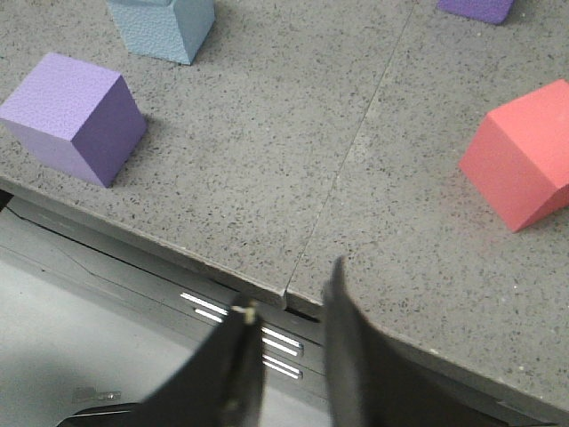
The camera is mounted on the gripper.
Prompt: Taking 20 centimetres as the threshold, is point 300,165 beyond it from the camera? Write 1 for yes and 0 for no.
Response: 1

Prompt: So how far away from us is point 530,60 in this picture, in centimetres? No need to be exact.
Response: The depth is 37 centimetres.

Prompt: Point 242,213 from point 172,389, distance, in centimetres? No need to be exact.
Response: Just about 24 centimetres.

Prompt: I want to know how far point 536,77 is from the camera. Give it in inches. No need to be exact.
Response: That's 14 inches.

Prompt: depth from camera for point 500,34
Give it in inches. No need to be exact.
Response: Point 500,34 sits about 15 inches away.

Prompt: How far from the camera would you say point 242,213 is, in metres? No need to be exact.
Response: Estimated at 0.31 metres.

